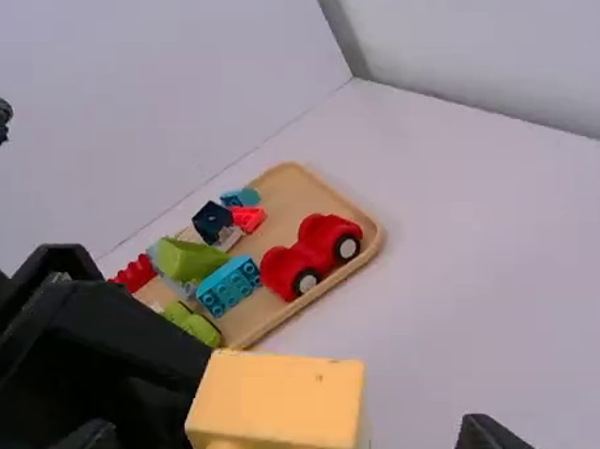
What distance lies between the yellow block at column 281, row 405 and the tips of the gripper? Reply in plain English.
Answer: My estimate: 0.7 centimeters.
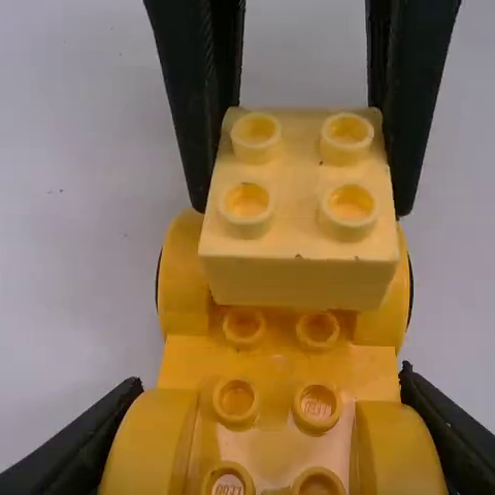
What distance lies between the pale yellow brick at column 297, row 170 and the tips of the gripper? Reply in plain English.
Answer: My estimate: 5.4 centimeters.
